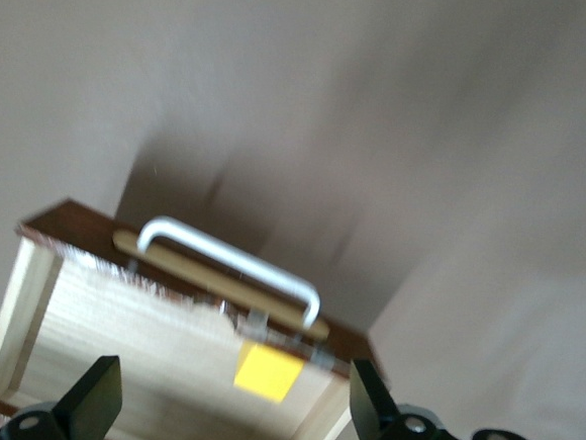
1. Which way should the wrist shift in the image, right or left, to go from hovering above the yellow block @ [268, 371] to hovering above the handle @ [165, 227]?
Left.
2. Does a push to the right in the image carry the handle @ [165, 227] toward or away from the yellow block @ [268, 371]?
Toward.
